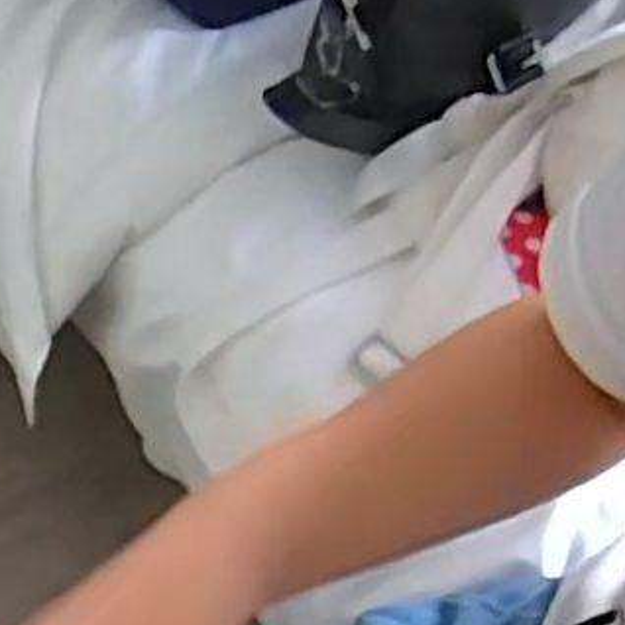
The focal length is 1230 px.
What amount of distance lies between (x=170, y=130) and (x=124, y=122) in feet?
0.089

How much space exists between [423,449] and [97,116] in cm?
39.3

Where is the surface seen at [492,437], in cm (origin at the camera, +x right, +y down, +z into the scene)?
(6.0, 4.1, 41.6)

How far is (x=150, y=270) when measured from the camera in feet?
2.429

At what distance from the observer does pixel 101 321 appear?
79.0cm

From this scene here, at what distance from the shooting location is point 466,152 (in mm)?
703

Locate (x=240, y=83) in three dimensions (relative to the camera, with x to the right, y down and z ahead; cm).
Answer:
(-4.4, -14.0, 74.3)

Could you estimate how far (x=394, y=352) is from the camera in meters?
0.668

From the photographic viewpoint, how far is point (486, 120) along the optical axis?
2.304ft

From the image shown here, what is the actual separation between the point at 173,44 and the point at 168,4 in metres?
0.038

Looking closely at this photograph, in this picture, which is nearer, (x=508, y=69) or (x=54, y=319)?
(x=508, y=69)

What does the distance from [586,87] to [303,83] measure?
6.12 inches

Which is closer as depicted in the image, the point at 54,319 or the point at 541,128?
the point at 541,128

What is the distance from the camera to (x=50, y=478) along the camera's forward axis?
119.9 centimetres

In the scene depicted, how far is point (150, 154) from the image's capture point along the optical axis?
2.390 ft

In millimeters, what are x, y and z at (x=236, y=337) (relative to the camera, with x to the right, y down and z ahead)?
(-42, 13, 684)

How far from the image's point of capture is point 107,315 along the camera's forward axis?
2.571ft

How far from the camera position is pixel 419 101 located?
2.276 ft

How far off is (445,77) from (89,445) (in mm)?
666

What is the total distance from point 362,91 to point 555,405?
29.1 cm
